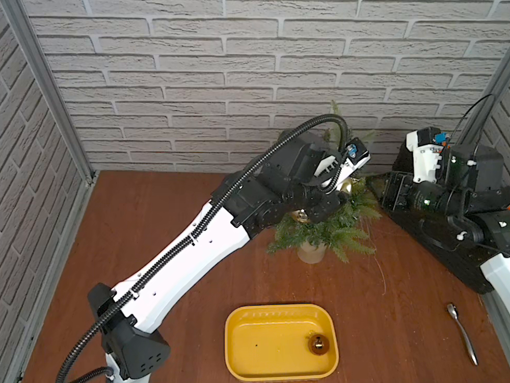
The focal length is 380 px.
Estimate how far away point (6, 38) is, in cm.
85.2
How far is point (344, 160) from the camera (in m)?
0.561
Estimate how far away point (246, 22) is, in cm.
89.7
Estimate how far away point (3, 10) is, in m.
0.837
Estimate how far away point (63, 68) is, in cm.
98.2
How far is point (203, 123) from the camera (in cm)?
112.0
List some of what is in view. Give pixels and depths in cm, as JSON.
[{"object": "white tree pot", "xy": [308, 255], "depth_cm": 100.3}, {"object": "metal spoon", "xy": [453, 309], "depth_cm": 92.2}]
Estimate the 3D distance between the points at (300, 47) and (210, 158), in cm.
45.1
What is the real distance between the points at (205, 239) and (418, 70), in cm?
82.8
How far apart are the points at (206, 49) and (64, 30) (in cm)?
34.2
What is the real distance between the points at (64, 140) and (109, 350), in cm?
80.6
